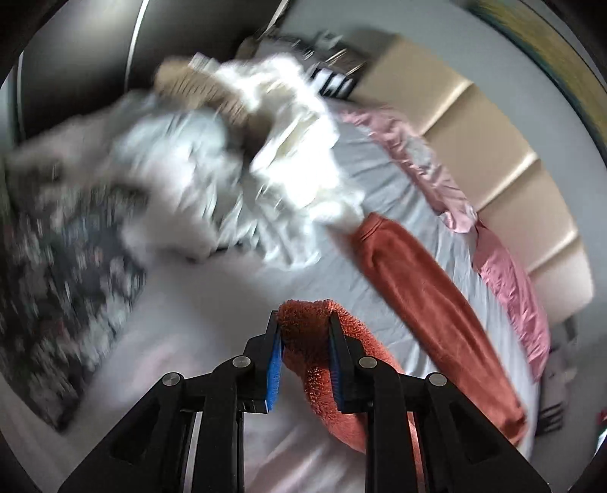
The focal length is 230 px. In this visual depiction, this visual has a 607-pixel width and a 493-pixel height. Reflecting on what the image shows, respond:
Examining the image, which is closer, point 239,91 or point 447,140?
point 239,91

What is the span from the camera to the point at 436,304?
1.328 ft

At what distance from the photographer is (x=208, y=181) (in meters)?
0.271

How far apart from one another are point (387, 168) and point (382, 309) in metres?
0.527

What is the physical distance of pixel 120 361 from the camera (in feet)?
0.533

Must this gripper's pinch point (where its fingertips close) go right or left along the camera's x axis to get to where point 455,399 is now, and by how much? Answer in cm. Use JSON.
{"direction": "right", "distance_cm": 4.8}

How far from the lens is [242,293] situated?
0.270 m

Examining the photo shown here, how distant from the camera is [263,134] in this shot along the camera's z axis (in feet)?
1.076

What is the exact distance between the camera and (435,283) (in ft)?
1.391

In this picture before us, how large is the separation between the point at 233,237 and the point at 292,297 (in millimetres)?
106

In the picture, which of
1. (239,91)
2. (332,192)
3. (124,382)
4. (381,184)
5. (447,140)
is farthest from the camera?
(447,140)

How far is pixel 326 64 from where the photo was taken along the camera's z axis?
0.868 m

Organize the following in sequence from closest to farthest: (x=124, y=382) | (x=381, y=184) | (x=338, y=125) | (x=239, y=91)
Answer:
1. (x=124, y=382)
2. (x=239, y=91)
3. (x=381, y=184)
4. (x=338, y=125)

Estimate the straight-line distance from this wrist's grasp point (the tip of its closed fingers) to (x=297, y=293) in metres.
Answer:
0.177

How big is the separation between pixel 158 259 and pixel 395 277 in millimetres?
362

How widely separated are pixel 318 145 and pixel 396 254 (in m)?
0.237

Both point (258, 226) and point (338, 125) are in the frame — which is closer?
point (258, 226)

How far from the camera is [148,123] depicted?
199 mm

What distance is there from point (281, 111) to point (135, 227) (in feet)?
0.915

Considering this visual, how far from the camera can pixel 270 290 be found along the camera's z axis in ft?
0.954

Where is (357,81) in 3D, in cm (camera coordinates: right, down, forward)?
(30.2, -97.0, 99.3)

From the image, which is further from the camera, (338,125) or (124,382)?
(338,125)

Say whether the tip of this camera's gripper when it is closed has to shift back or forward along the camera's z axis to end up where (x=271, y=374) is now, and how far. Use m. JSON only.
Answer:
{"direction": "back", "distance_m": 0.054}

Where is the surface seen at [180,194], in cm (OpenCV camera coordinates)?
(-13.8, -7.3, 23.5)

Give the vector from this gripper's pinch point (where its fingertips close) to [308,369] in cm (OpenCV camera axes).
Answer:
(0.3, 2.5, -1.5)

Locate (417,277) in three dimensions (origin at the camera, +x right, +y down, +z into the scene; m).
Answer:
(0.218, 0.035, 0.408)

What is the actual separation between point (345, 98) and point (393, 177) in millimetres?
770
